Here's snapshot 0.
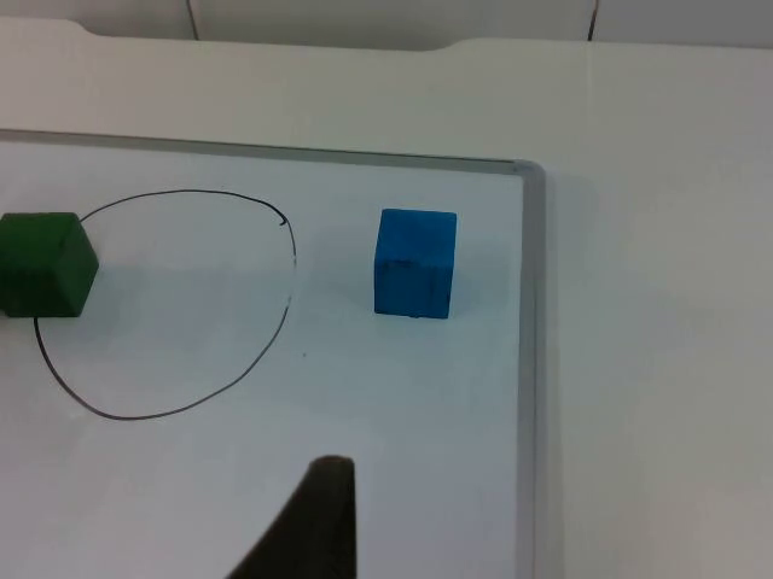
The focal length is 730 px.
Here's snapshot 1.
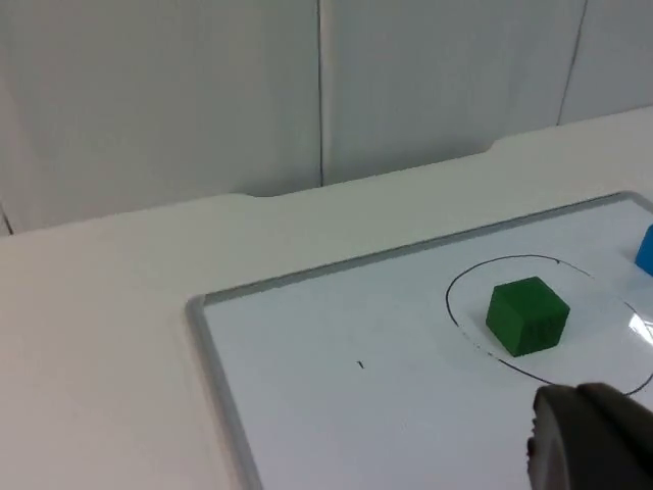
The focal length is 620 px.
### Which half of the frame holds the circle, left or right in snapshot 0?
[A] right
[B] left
[B] left

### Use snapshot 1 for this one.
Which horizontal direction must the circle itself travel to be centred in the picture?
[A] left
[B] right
[A] left

